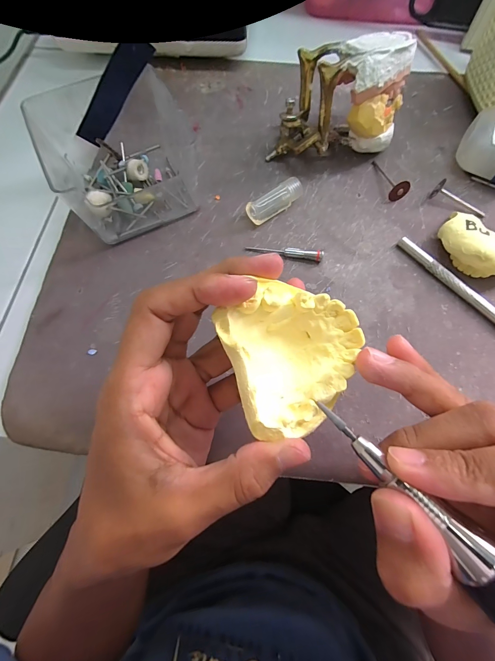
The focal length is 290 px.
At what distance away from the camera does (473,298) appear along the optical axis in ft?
0.69

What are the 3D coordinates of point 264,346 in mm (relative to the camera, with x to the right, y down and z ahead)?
(8, 8, 138)

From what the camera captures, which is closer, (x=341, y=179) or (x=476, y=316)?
(x=476, y=316)

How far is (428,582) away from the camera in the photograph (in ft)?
0.30

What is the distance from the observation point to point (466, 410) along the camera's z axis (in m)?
0.11

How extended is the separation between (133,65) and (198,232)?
0.12 m

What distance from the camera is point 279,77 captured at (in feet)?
0.98

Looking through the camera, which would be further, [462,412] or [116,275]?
[116,275]

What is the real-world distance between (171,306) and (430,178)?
0.878 feet

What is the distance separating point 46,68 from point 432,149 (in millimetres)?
421

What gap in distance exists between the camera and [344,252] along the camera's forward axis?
0.755 ft

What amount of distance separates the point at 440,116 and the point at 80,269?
1.185 ft

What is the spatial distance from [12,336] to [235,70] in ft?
1.10

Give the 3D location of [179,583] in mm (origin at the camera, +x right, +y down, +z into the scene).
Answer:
(-85, 314, 359)

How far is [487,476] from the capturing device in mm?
90

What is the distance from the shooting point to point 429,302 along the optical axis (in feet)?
0.71

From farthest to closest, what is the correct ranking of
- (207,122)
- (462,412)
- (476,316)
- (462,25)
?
(462,25), (207,122), (476,316), (462,412)

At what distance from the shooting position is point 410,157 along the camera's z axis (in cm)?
26.5

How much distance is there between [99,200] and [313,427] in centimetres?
22.5

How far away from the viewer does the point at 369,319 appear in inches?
8.31

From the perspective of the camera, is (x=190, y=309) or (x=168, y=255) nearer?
(x=190, y=309)

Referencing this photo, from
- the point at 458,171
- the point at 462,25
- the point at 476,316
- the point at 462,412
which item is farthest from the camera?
the point at 462,25

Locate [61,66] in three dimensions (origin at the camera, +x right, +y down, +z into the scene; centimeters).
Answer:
(-21.2, -30.1, 33.1)
